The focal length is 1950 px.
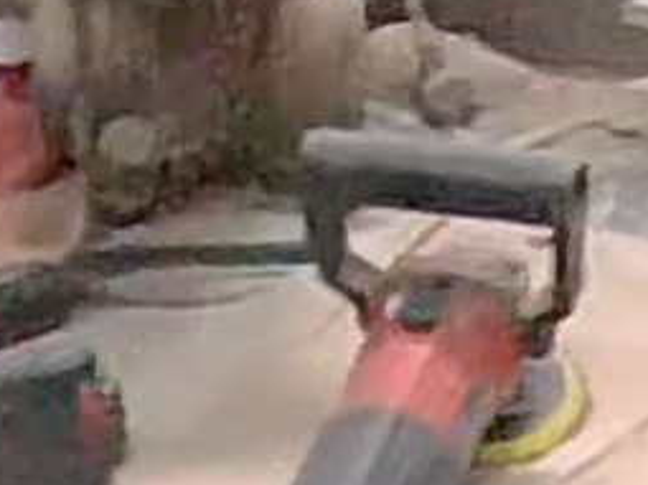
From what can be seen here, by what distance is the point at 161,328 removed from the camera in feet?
3.34

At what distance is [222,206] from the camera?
3.495 feet

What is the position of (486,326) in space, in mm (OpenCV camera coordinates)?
(69, 36, 835)

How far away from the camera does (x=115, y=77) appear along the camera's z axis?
1045 mm

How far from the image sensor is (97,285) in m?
1.03

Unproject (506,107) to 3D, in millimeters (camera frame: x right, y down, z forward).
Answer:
(119, -88, 1285)

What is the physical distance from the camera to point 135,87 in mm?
1041

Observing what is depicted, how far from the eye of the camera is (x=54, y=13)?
1.08m

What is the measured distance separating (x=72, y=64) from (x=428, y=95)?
0.30 m

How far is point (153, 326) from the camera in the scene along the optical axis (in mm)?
1022

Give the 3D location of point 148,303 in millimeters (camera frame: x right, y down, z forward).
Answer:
(-95, 33, 1050)

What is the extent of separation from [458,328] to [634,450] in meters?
0.13

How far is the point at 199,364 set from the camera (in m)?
0.99

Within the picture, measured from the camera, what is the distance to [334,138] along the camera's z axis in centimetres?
85.7
